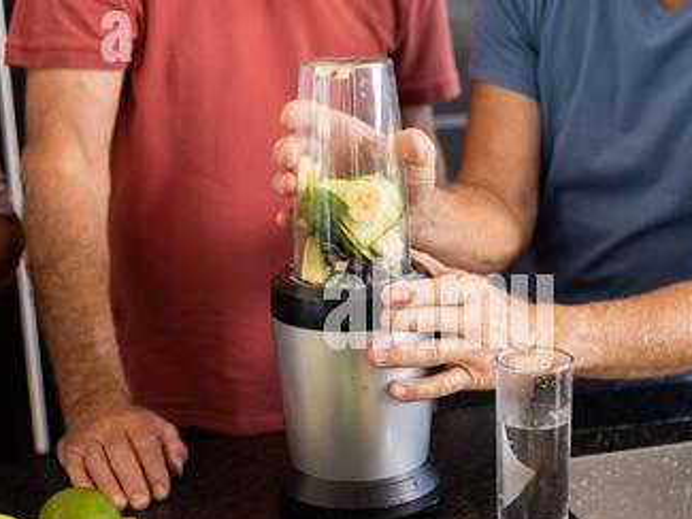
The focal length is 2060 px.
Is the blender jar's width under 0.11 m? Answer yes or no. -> yes
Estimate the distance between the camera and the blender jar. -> about 1.6 m
